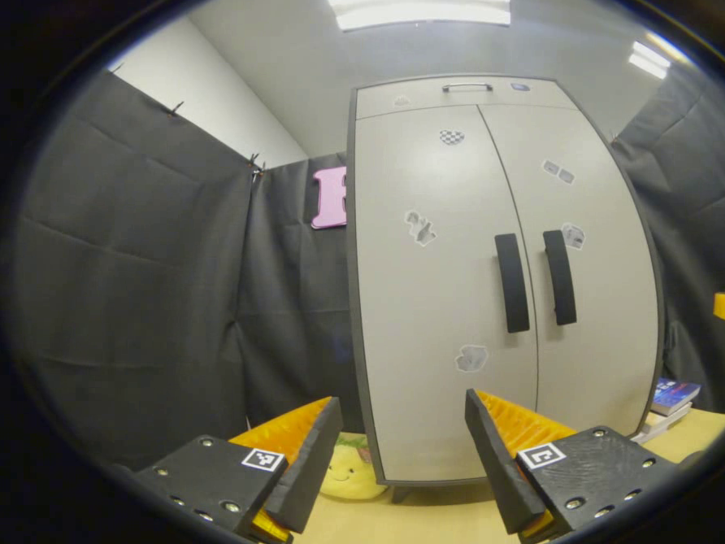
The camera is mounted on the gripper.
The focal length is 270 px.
Query: In this image, which is closer: point (x=552, y=430) or the shoe cabinet near (x=440, y=297)?
Result: Point (x=552, y=430).
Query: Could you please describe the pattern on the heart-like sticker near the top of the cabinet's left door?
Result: It has a black-and-white checkered pattern.
Query: At what distance from the camera does point (x=591, y=158) appear? Measure in centimeters.
Result: 25.1 cm.
Query: what depth is point (x=236, y=366) at
Measure in centimeters.
Result: 76.1 cm.
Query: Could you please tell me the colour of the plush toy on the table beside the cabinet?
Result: Mostly yellow.
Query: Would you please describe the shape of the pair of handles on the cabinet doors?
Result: They are long, upright bars with a slightly curved look.
